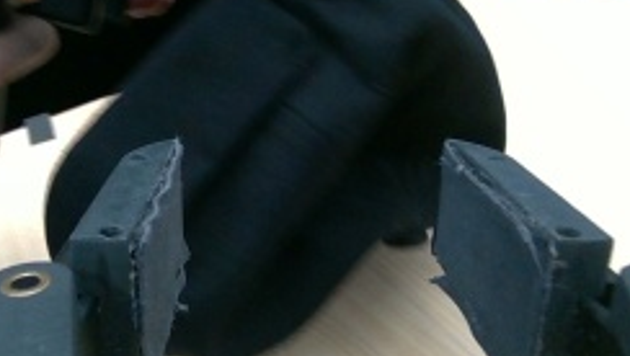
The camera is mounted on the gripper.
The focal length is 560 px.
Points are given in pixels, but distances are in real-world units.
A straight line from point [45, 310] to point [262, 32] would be 0.12 meters long.
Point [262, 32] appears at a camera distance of 0.17 meters.
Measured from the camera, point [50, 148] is 0.43 meters away.
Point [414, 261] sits 0.30 meters from the camera.
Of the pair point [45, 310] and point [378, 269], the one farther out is point [378, 269].
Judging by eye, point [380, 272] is 0.29 meters from the camera.
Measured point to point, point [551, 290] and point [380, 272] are 0.22 meters apart.
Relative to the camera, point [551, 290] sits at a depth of 0.07 meters.
